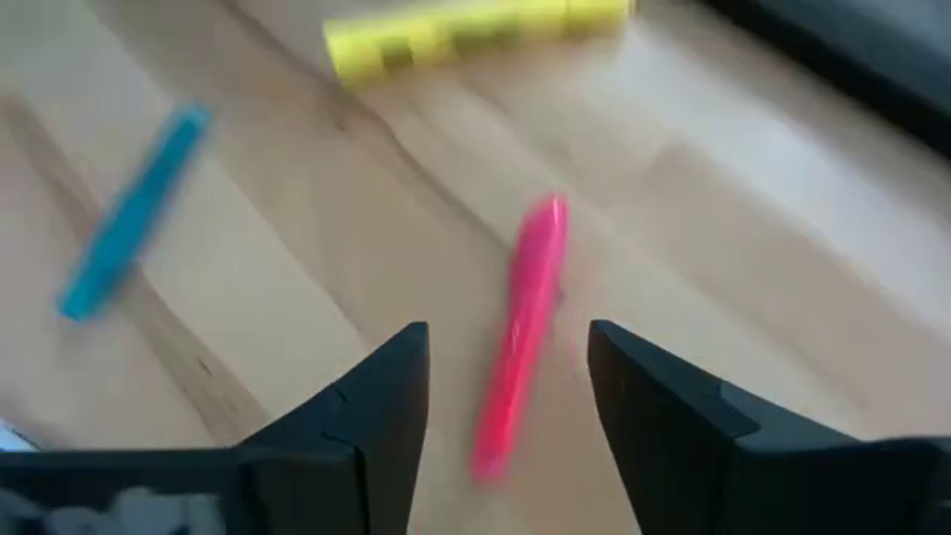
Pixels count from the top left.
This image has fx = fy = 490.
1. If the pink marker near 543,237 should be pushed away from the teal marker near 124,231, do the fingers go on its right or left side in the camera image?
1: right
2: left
2
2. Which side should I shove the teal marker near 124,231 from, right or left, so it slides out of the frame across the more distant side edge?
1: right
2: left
2
